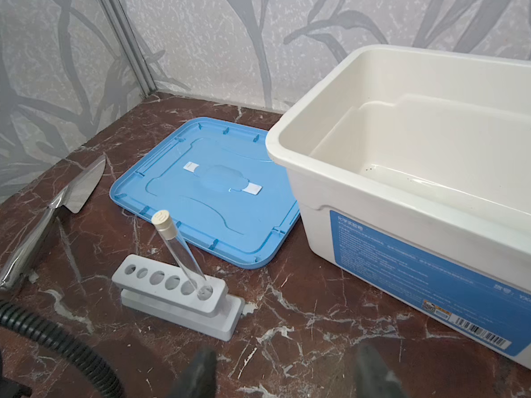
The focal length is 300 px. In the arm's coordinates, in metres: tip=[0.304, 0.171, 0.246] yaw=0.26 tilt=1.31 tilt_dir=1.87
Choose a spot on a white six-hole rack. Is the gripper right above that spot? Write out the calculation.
White six-hole rack: at (170, 287)
Spot straight below the gripper: below the picture
Offset right in the picture ~ -0.156 m
Offset up in the picture ~ 0.150 m
Picture right, in the arm's axes = (cos(yaw), sin(yaw)) = (cos(0.26), sin(0.26)) = (0.966, 0.257)
Picture up, in the arm's axes = (-sin(yaw), cos(yaw)) = (-0.257, 0.966)
Move = offset right * picture right + offset up * picture up = -0.156 * (0.966, 0.257) + 0.150 * (-0.257, 0.966) = (-0.189, 0.105) m
Goal = tip + move = (0.304, 0.171) + (-0.189, 0.105) = (0.115, 0.276) m
Distance to move = sqrt((-0.189)**2 + 0.105**2) = 0.216 m
Lined up (within 0.02 m)? 0.216 >= 0.02, so no
